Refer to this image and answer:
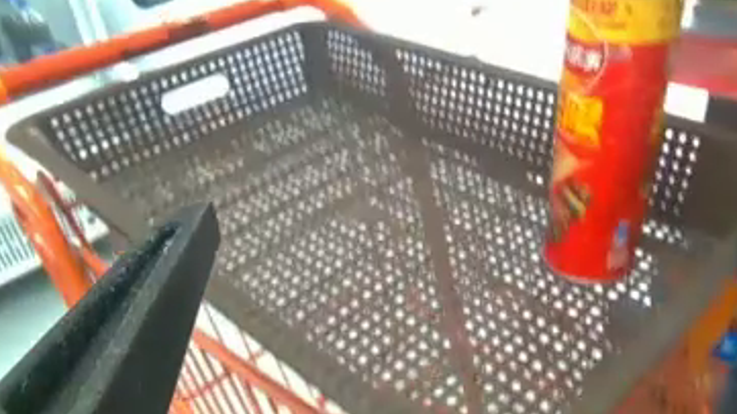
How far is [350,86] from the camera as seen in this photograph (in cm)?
72.8

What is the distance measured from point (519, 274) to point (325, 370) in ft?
0.67

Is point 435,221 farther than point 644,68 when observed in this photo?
Yes

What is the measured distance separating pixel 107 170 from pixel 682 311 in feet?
1.65

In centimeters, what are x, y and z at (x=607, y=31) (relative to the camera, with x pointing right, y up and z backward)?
(12.8, 9.3, -35.6)

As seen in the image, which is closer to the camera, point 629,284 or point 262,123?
point 629,284

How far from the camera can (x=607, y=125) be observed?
38.3 centimetres

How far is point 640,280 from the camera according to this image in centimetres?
45.0

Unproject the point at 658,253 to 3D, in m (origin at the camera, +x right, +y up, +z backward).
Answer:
(0.212, -0.034, -0.472)

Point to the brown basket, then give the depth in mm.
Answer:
(280, 198), 578 mm

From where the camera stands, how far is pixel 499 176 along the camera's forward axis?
58.6cm

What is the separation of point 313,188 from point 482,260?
175 millimetres

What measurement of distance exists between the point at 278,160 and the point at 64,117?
0.18m

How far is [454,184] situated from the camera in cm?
57.9

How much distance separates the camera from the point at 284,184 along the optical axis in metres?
0.60

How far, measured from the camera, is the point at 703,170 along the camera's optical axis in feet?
1.56

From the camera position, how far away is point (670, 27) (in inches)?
13.87
